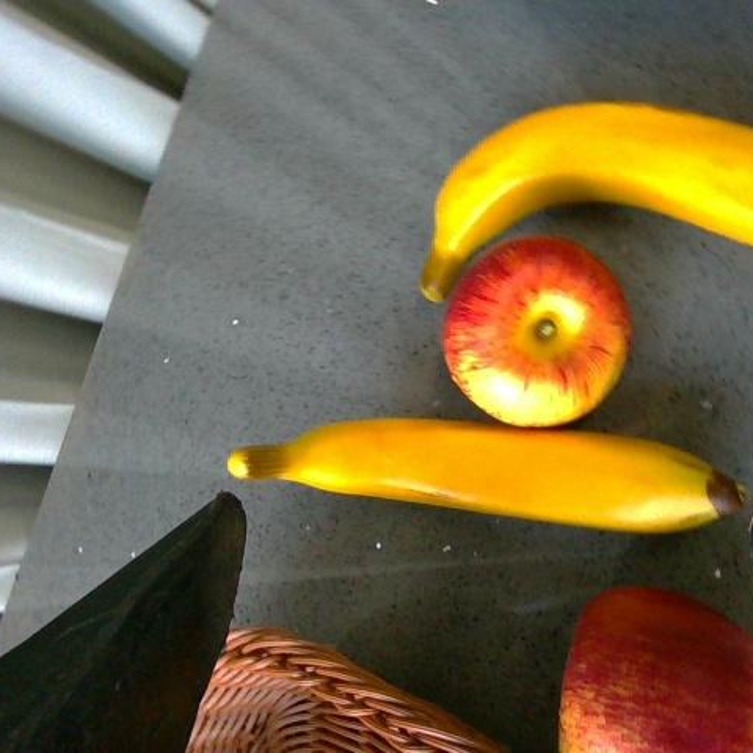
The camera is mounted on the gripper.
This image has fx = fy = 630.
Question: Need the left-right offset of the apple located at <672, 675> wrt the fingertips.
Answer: Roughly 5.9 cm right.

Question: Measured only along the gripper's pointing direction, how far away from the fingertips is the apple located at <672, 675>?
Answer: About 3.5 cm.

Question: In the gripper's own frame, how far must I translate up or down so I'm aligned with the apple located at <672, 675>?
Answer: Move the gripper 9.1 cm down.

